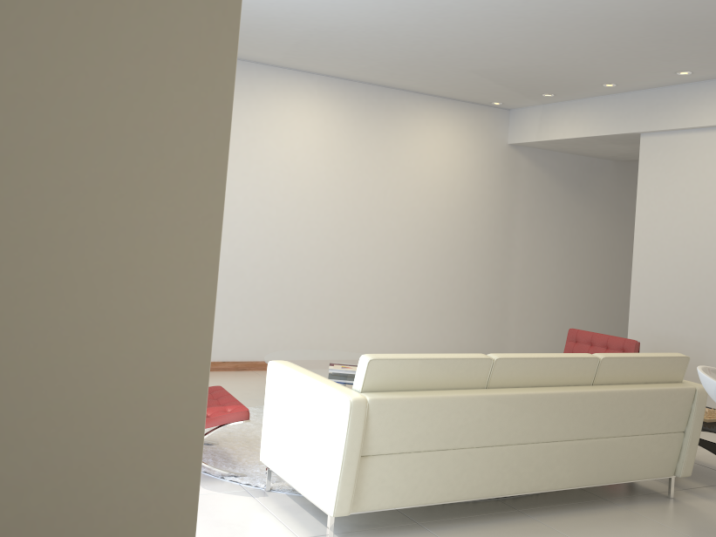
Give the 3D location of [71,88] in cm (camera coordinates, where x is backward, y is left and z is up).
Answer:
(-151, 58, 36)

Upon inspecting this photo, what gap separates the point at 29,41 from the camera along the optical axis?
146 cm

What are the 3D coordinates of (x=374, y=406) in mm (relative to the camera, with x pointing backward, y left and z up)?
(-3759, -77, -654)

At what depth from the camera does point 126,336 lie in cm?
161

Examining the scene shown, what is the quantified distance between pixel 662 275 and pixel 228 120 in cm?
686

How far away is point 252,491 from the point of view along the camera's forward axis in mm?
4507

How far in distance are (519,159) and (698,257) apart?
2.88 meters

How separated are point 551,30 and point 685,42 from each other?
3.45 feet

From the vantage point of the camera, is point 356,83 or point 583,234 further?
point 583,234

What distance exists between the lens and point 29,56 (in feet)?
4.79

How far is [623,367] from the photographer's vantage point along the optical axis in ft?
15.4

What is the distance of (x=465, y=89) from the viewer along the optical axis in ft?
27.8

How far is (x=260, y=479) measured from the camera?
469 cm

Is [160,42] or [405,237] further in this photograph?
[405,237]

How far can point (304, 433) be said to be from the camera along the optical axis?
407cm

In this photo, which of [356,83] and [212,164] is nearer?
[212,164]

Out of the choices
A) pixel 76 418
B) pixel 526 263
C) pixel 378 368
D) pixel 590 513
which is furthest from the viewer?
pixel 526 263

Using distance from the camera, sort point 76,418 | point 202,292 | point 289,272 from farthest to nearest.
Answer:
point 289,272 → point 202,292 → point 76,418

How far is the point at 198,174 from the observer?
5.43 feet

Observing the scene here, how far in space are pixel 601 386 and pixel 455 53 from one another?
11.5 ft

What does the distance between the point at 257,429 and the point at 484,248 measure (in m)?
4.58

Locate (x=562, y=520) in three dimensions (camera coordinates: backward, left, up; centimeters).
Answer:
(-453, -115, -140)

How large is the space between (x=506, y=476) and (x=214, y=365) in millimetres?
4200
